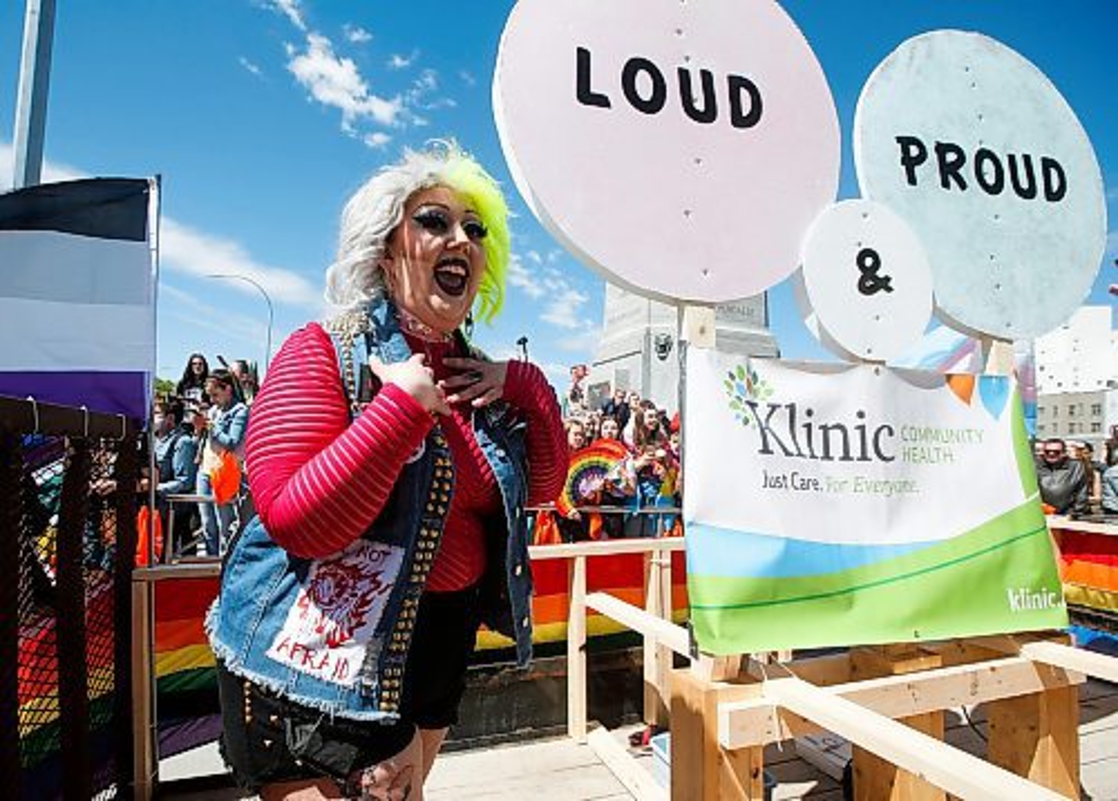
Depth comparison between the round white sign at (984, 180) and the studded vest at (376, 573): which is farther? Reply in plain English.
The round white sign lies farther out.

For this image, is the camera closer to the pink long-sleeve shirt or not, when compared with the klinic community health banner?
Yes

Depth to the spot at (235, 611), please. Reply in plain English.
Looks like 1.65 m.

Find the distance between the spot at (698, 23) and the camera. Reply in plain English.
Around 2.08 m.

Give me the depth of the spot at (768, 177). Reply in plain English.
Roughly 2.13 m from the viewpoint.

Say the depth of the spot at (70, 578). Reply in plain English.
It's 2.15 m away.

